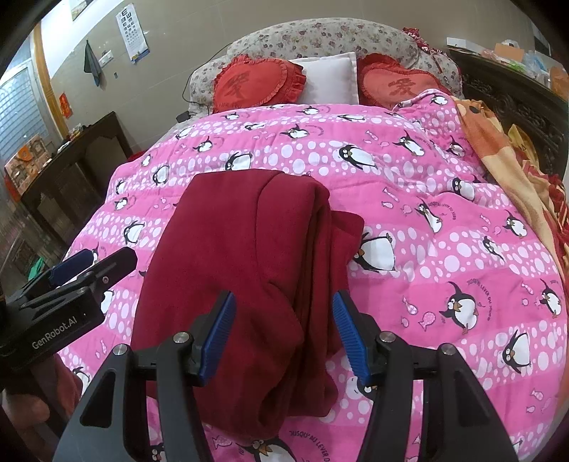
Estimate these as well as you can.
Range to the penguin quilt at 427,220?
Approx. 0.241 meters.
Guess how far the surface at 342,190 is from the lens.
Approx. 0.265 meters.
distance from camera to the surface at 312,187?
Approx. 0.182 meters.
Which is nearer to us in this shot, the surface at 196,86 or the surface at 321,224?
The surface at 321,224.
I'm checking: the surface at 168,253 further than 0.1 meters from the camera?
Yep.
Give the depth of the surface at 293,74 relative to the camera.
Approx. 0.607 meters.
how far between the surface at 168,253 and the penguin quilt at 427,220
Approx. 0.304 meters.
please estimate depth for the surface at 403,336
Approx. 0.164 meters.
